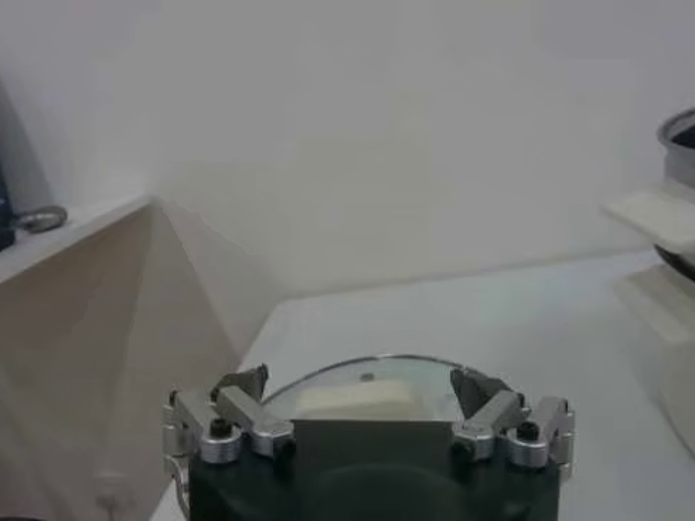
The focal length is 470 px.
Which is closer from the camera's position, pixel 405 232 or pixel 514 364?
pixel 514 364

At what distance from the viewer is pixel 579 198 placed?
62.4cm

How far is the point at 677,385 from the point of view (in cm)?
32.9

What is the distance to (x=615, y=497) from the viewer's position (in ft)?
1.044

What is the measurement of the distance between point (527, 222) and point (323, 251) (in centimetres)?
29.4

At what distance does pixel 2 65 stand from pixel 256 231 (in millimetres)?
446

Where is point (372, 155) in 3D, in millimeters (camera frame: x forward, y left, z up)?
(645, -35, 146)

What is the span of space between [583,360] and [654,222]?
247 millimetres

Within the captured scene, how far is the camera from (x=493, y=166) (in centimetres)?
62.7

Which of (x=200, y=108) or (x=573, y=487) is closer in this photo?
(x=573, y=487)

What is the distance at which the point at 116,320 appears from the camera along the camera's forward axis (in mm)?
810

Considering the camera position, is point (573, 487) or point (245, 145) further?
point (245, 145)

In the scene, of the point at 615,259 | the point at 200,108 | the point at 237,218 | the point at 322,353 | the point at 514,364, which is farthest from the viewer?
the point at 237,218

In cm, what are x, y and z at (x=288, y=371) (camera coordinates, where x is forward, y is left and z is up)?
(54.2, 7.0, -12.9)

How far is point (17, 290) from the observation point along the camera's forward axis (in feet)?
2.686

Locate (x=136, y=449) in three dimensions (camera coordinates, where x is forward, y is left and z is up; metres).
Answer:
(0.915, 0.420, -0.375)

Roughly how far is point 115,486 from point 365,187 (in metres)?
0.828

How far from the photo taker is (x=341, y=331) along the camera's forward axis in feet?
1.963

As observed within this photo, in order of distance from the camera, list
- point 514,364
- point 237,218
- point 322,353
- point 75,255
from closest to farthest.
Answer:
point 514,364 → point 322,353 → point 237,218 → point 75,255

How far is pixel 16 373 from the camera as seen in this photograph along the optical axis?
2.919 feet

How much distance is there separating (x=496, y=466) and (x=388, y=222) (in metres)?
0.546

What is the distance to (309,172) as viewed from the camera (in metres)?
0.666

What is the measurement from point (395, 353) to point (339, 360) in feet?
0.217
